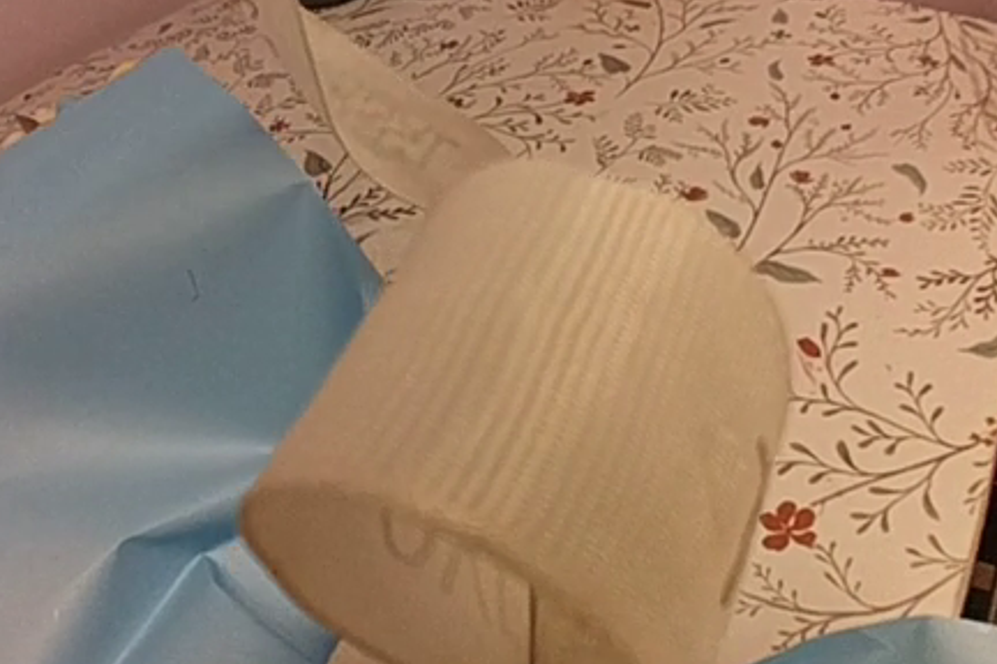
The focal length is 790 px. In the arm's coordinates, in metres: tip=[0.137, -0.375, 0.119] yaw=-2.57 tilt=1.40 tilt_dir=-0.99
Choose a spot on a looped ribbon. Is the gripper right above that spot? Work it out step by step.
Looped ribbon: pixel (513, 496)
Going straight down, the gripper lands at: (531, 619)
Offset right in the image ~ 0.000 m
Offset up in the image ~ -0.011 m, ignoring height (the point only appears above the landing spot because of the viewpoint)
Image right, in the arm's axes = (cos(yaw), sin(yaw)) = (cos(-2.57), sin(-2.57)) = (-0.841, -0.541)
Image up, in the arm's axes = (-sin(yaw), cos(yaw)) = (0.541, -0.841)
Move = offset right * image right + offset up * image up = 0.000 * (-0.841, -0.541) + (-0.011) * (0.541, -0.841) = (-0.006, 0.009) m
Goal = tip + move = (0.137, -0.375) + (-0.006, 0.009) = (0.131, -0.366) m
Length of the move = sqrt((-0.006)**2 + 0.009**2) = 0.011 m
Lined up (within 0.02 m)? 0.011 < 0.02, so yes
